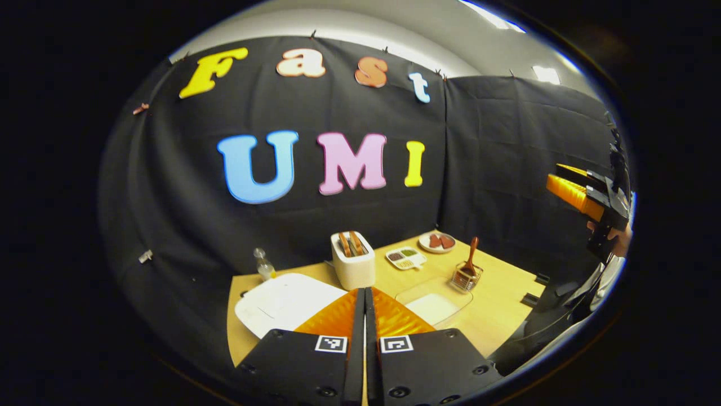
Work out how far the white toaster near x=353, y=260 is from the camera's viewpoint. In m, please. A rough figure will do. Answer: About 0.54 metres.
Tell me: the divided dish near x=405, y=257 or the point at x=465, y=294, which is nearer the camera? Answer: The point at x=465, y=294.
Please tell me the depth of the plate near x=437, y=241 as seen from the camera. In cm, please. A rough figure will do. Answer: About 88 centimetres.
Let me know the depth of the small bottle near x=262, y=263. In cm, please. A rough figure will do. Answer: About 52 centimetres.
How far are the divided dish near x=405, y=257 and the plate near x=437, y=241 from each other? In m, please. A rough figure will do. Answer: About 0.26 metres.
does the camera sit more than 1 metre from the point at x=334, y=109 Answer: No.
